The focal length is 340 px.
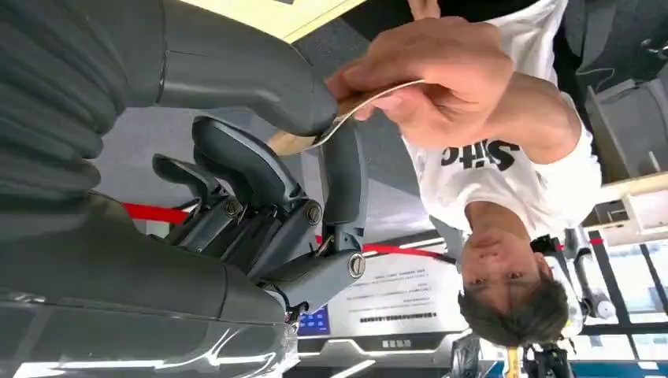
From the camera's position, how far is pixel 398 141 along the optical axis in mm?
2723

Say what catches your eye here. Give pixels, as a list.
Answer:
- thin card (369,98)

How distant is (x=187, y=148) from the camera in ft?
7.852
